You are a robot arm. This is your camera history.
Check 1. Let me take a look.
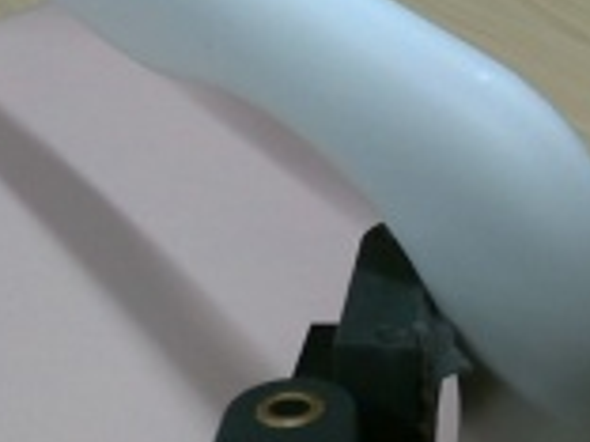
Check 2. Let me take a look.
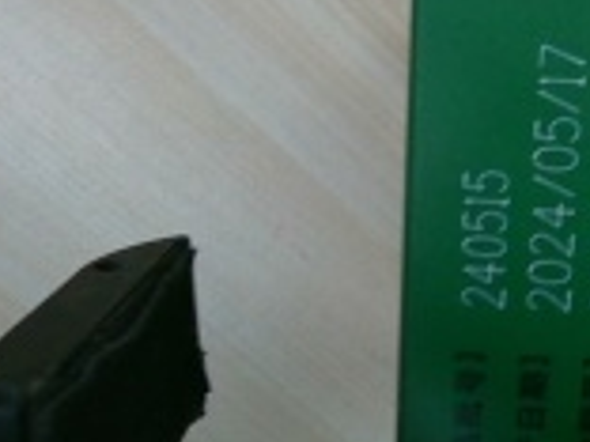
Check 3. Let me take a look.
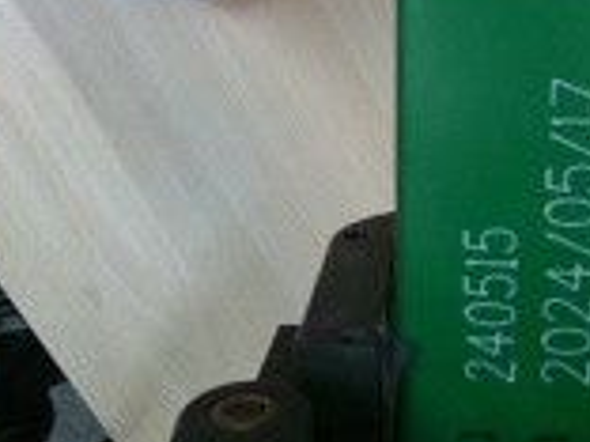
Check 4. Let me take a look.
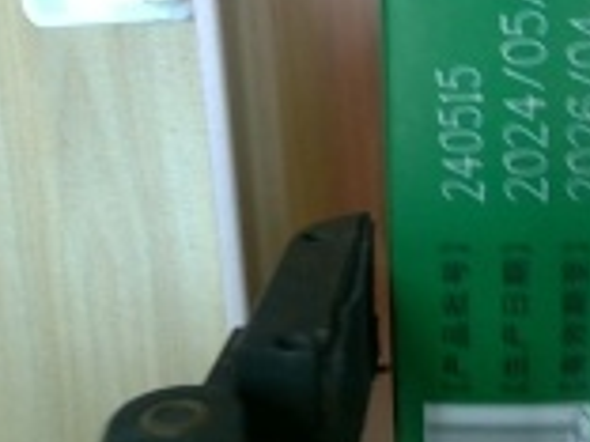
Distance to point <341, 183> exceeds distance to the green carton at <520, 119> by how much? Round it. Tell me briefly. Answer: Close to 0.16m.
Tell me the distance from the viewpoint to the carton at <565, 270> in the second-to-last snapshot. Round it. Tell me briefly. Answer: 0.07m or so.
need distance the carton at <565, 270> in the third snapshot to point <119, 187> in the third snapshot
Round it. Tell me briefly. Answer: I get 0.33m.
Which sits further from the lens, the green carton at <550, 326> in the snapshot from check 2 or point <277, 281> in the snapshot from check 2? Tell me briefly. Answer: Point <277, 281> in the snapshot from check 2 is deeper.
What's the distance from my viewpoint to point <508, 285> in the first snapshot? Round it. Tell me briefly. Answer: About 0.08m from the camera.
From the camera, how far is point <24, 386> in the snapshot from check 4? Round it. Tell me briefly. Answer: 0.27m or so.
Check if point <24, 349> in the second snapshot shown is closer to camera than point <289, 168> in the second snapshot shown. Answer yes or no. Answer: yes
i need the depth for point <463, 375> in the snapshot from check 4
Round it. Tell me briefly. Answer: Depth: 0.08m.
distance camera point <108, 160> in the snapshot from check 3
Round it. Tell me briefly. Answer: Point <108, 160> in the snapshot from check 3 sits about 0.38m away.
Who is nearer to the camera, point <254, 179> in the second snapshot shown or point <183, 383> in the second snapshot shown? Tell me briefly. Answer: That would be point <183, 383> in the second snapshot shown.
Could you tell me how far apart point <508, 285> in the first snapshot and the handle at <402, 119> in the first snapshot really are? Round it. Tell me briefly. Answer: ~0.02m
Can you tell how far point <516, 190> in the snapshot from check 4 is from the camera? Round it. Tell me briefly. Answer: I'd say 0.07m.
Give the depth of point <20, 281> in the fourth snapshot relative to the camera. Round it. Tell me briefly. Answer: That's 0.26m.
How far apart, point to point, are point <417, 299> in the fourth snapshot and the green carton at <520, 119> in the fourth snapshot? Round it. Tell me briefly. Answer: Approximately 0.02m.
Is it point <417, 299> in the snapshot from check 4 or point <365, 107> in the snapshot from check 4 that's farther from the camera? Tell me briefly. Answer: That's point <365, 107> in the snapshot from check 4.
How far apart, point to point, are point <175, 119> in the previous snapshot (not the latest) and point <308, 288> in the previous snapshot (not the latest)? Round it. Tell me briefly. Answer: ~0.10m
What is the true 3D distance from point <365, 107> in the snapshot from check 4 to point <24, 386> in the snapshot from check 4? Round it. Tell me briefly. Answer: That's roughly 0.14m.
